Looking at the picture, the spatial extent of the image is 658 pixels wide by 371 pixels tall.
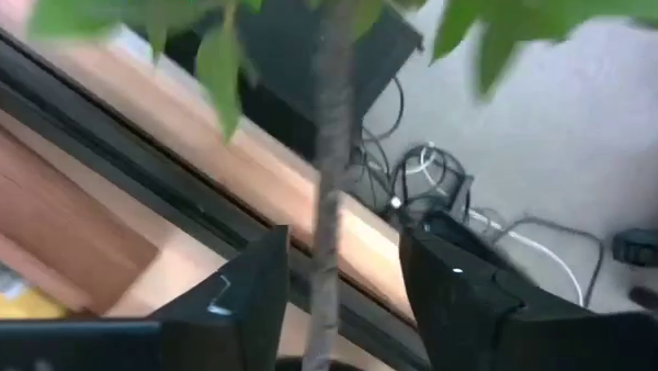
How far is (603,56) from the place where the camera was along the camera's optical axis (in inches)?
36.36

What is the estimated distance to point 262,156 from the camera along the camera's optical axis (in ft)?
0.504

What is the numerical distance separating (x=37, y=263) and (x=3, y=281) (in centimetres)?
1.2

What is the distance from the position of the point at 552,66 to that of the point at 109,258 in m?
1.074

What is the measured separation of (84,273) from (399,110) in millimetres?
842

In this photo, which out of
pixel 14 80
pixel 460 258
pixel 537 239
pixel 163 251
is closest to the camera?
pixel 460 258

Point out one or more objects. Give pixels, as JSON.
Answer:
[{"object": "stem", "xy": [326, 197]}]

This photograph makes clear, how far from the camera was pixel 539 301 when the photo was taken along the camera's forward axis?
64 mm

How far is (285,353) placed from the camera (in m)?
0.185

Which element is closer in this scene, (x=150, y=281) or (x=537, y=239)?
(x=150, y=281)

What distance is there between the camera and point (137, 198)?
142 mm

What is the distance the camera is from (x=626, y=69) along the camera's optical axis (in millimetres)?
939

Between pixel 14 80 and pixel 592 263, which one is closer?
pixel 14 80

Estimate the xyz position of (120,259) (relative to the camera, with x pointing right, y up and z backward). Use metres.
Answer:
(-0.090, -0.032, -0.151)

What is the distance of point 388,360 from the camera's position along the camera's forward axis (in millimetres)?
168

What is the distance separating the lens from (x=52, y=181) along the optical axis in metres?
0.147

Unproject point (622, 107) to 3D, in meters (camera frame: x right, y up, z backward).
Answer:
(0.776, 0.208, -0.959)

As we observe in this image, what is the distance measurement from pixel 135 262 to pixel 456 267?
0.136m
